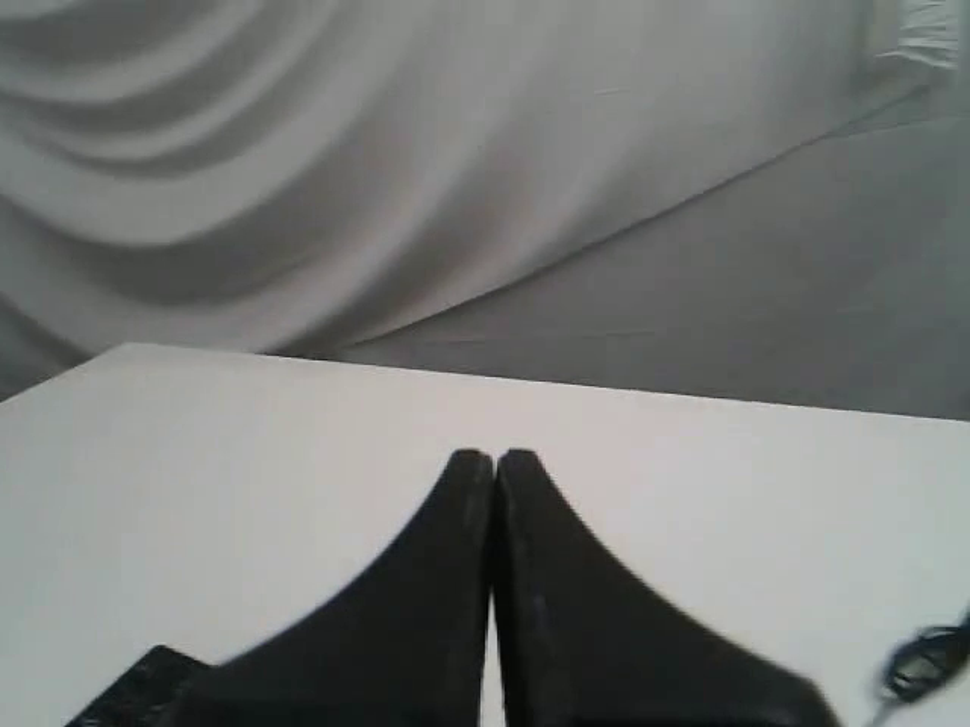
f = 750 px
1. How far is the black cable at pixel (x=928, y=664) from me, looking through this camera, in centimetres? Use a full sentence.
In camera coordinates, the black cable at pixel (x=928, y=664) has a depth of 37.6 cm.
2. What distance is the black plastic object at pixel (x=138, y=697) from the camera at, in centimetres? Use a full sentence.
Judging by eye, the black plastic object at pixel (x=138, y=697) is 42.9 cm from the camera.
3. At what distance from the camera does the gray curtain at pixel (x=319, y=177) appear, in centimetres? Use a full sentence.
Relative to the camera, the gray curtain at pixel (x=319, y=177) sits at a depth of 112.1 cm.
